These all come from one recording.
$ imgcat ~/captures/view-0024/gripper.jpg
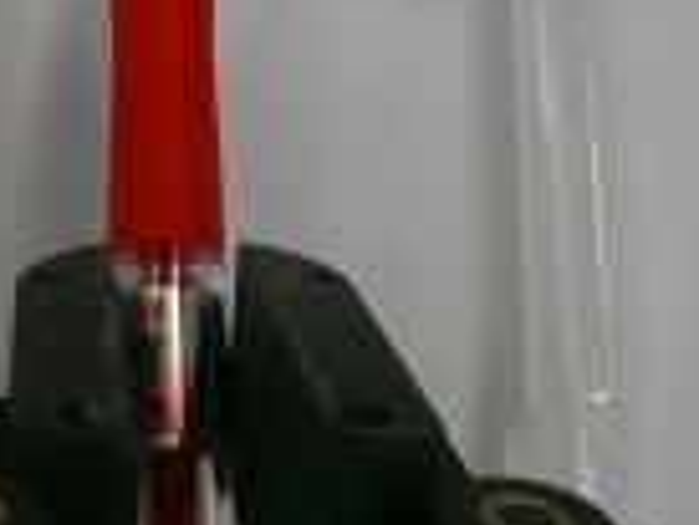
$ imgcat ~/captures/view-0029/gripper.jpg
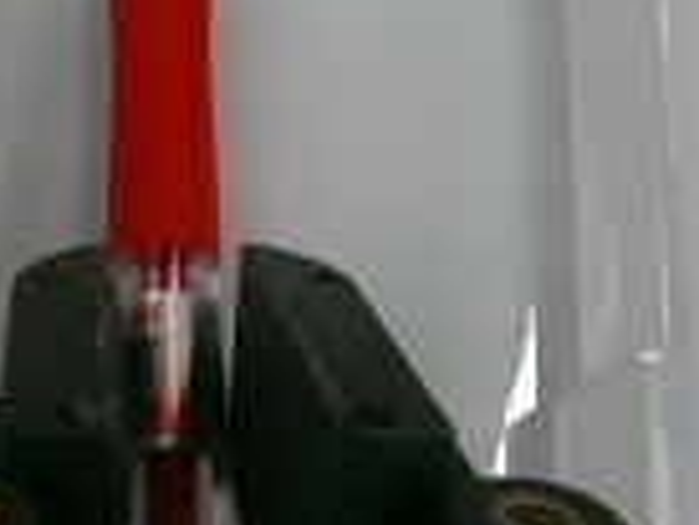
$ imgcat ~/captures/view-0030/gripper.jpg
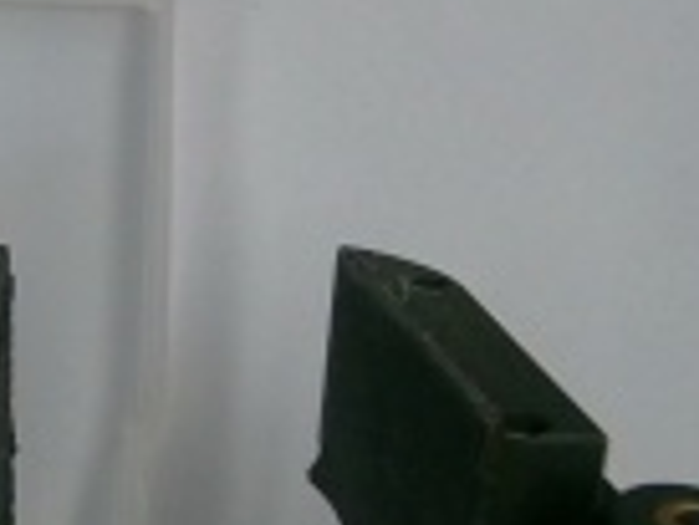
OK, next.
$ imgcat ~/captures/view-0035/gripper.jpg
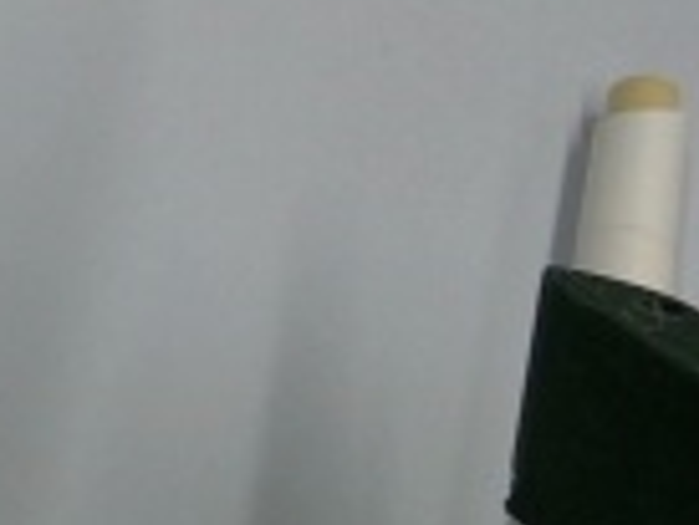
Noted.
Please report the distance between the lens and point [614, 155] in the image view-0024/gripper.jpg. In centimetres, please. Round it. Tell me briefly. I'd say 15 cm.
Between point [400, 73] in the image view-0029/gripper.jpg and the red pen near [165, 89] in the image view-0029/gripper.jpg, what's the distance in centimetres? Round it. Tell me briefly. Estimated: 4 cm.
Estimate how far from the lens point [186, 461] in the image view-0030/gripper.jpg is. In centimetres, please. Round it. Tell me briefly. 14 cm or so.
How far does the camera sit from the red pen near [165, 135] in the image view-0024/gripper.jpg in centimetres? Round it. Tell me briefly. It's about 9 cm away.
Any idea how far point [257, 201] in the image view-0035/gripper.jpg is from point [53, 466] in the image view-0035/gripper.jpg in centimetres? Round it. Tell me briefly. Just about 5 cm.
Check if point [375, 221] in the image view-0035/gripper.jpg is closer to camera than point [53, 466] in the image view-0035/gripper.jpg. no
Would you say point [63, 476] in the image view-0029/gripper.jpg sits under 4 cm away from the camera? no
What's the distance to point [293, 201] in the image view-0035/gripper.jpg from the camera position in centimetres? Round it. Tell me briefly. It's 17 cm away.
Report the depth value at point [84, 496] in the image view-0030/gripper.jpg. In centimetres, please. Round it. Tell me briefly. It's roughly 14 cm from the lens.
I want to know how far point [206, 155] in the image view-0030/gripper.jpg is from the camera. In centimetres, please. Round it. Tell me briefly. 16 cm.
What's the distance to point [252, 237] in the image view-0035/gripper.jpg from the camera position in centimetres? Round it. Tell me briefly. I'd say 16 cm.
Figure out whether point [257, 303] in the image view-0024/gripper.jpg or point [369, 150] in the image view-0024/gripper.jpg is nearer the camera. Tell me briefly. Closer: point [257, 303] in the image view-0024/gripper.jpg
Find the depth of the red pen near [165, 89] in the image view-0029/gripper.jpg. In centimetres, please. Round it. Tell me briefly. Its depth is about 10 cm.
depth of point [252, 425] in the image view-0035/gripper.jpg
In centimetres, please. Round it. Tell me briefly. Depth: 15 cm.
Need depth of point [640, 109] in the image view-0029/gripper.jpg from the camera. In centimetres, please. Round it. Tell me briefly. Somewhere near 14 cm.
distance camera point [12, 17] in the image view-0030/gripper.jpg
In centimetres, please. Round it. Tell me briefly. Depth: 16 cm.
